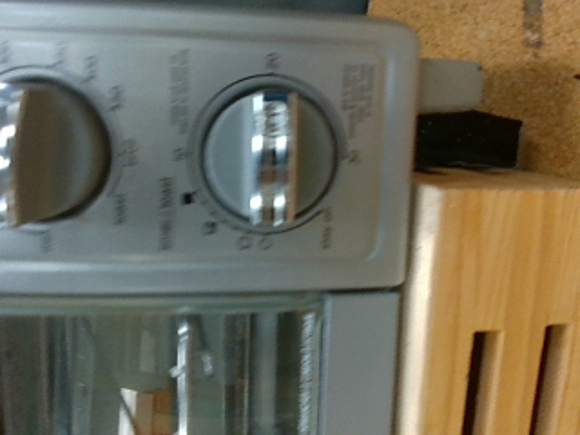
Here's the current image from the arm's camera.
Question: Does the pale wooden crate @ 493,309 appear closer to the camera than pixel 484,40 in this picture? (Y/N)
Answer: Y.

